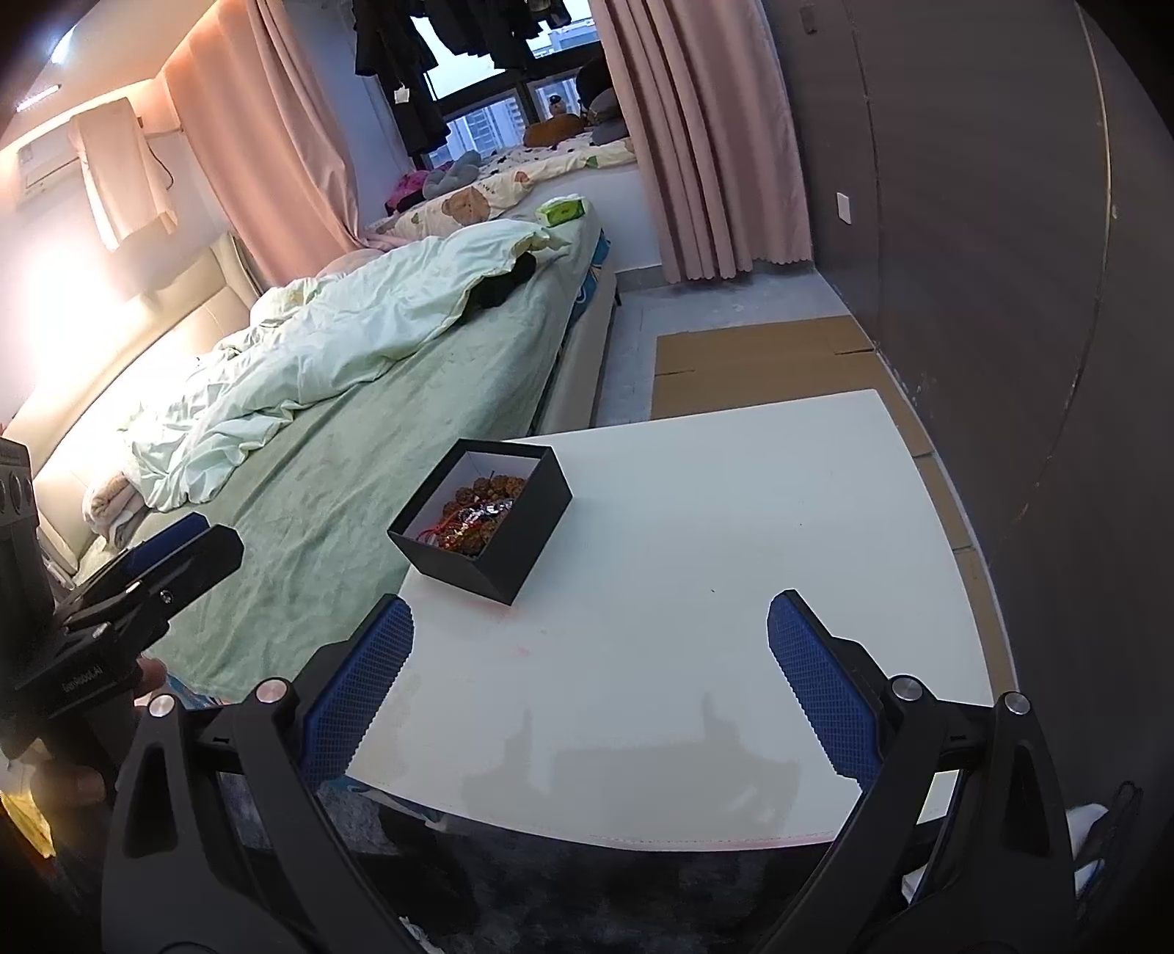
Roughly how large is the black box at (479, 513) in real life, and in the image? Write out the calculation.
True span ~ 13.4 cm
Opposite edges: (442, 580), (520, 444)
Apparent span = sqrt((520 - 442)**2 + (580 - 444)**2) = 157 px
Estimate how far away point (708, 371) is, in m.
1.272
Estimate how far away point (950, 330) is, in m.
0.661
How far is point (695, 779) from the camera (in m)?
0.207
